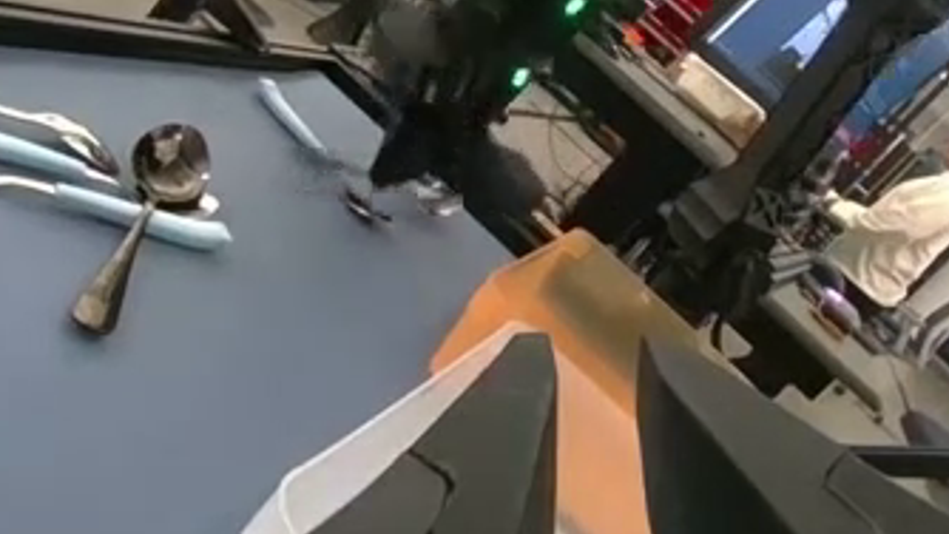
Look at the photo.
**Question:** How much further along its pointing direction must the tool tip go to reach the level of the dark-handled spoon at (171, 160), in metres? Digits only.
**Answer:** 0.352

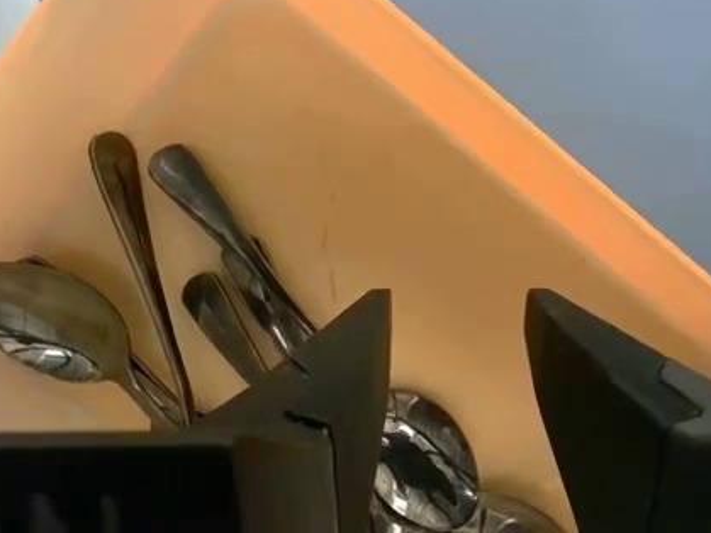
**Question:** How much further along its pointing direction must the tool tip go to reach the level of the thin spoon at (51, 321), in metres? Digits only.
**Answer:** 0.063

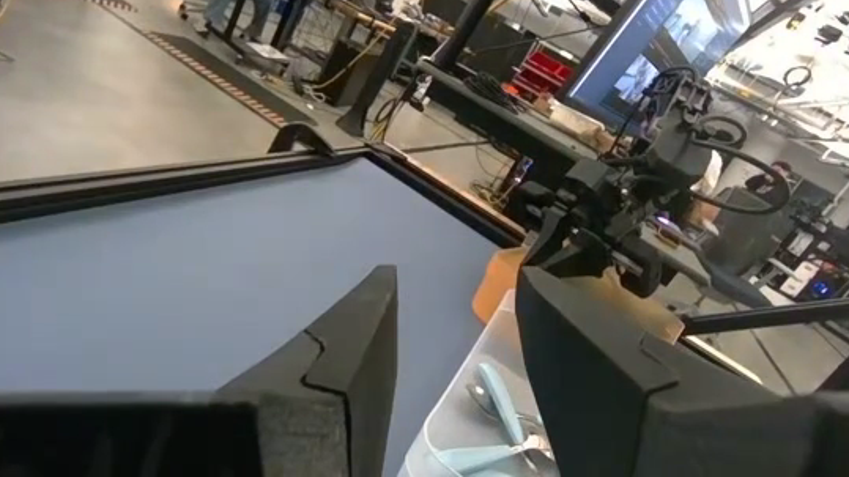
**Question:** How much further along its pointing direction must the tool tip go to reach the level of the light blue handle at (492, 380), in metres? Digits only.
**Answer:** 0.243

